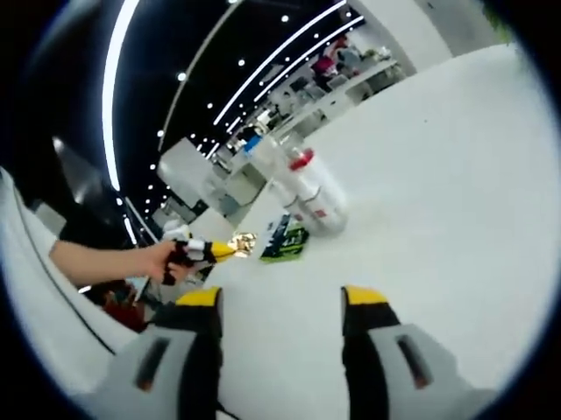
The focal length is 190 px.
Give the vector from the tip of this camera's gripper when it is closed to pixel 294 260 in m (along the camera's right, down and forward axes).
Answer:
(0.010, 0.038, 0.189)

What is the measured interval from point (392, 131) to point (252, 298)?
495 millimetres

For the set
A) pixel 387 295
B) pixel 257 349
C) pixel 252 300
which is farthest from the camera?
pixel 252 300

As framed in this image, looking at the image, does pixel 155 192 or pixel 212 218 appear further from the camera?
pixel 155 192

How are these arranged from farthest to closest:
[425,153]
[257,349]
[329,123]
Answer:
[329,123] > [425,153] > [257,349]

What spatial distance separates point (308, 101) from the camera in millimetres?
4653

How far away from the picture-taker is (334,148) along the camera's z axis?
22.60 inches

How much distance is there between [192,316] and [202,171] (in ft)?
15.850

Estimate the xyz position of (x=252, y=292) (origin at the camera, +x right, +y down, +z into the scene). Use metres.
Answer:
(-0.059, 0.168, 0.332)

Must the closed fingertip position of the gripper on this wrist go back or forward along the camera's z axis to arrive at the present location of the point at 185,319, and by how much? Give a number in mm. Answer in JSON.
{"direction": "back", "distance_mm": 65}

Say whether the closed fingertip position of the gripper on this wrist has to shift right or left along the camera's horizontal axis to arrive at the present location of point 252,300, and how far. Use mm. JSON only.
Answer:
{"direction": "left", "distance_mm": 66}

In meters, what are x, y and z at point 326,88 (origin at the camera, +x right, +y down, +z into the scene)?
(0.958, -2.563, 3.252)

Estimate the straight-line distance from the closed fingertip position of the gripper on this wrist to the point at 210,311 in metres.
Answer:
0.071

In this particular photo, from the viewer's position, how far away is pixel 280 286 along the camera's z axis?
0.956 feet

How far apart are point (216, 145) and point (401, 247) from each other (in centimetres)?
545.4

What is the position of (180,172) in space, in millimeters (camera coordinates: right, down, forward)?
(-2522, -872, 3994)

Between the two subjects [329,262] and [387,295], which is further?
[329,262]

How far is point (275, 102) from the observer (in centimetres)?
489.0

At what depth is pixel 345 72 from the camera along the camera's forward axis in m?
2.462

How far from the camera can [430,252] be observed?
0.472 feet

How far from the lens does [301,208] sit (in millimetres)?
294

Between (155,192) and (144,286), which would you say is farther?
(155,192)

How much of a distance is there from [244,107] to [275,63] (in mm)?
1781

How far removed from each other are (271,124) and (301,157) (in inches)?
213.98

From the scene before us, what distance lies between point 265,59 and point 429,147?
5.163 metres

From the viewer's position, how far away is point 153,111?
2.438m

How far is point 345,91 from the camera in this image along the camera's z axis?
1.774m
